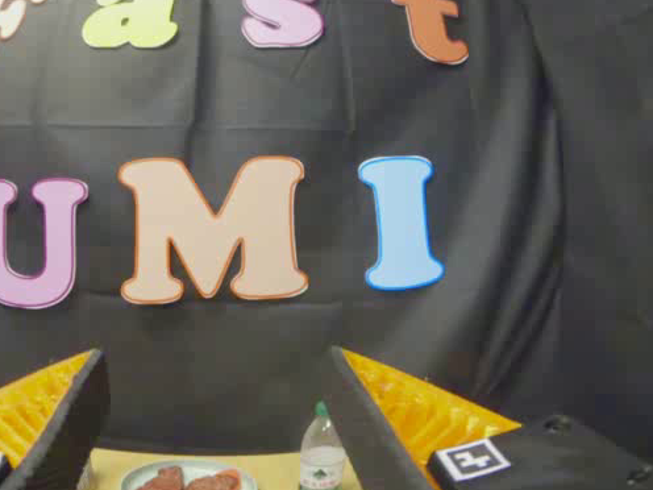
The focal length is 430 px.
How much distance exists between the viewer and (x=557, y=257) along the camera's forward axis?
981 mm

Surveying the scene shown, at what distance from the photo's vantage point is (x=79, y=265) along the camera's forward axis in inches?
28.79

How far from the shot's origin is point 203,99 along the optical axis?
0.817 m

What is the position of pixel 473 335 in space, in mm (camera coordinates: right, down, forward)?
(344, 241, 941)

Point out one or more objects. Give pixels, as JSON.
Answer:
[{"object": "small clear bottle", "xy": [321, 459]}]

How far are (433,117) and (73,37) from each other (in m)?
0.872

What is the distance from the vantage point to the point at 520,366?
998mm

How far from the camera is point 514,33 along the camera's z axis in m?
0.993

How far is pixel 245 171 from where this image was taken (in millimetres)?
828

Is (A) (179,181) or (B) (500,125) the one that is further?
(B) (500,125)

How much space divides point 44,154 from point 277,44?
58.8 centimetres

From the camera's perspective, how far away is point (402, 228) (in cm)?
91.4

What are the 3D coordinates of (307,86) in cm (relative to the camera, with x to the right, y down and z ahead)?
(-3.1, -39.3, 88.2)

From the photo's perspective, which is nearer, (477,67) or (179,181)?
(179,181)

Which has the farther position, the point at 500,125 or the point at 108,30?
the point at 500,125

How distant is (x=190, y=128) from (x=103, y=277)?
15.12 inches

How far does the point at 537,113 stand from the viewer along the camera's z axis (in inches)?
38.75

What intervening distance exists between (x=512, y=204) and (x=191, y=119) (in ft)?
2.478
